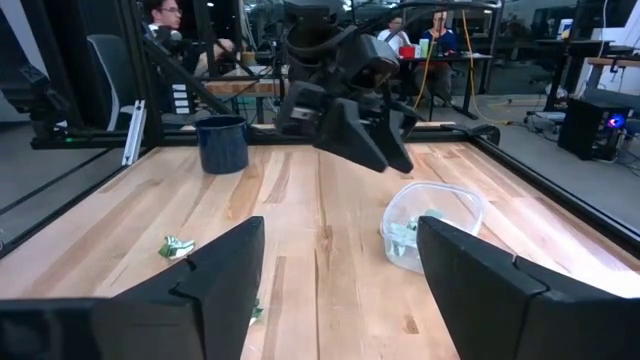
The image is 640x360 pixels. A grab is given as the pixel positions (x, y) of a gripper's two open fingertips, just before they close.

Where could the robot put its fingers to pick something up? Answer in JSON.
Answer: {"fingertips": [[163, 265], [183, 240]]}

